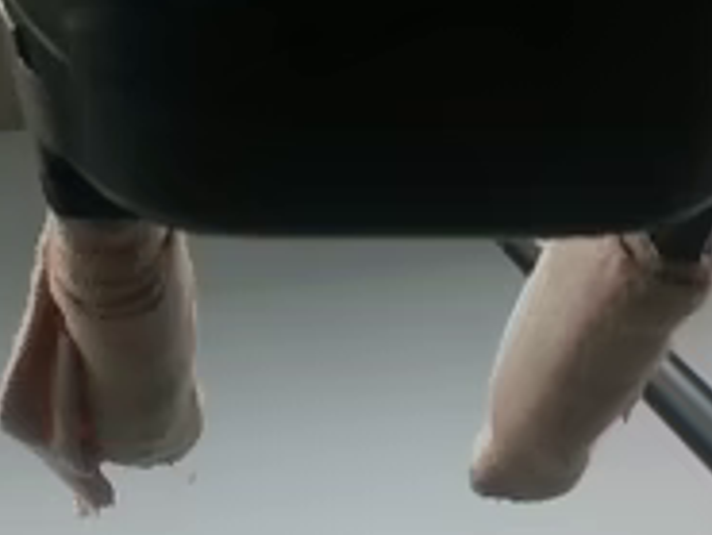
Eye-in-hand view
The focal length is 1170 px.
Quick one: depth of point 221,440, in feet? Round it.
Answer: Point 221,440 sits about 5 ft away.
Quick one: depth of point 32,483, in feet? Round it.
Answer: Point 32,483 sits about 5 ft away.
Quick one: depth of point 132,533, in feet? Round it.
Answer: Point 132,533 sits about 4 ft away.
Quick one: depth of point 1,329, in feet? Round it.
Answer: Point 1,329 sits about 6 ft away.
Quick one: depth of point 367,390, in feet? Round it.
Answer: Point 367,390 sits about 5 ft away.
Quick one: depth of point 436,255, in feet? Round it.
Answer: Point 436,255 sits about 7 ft away.
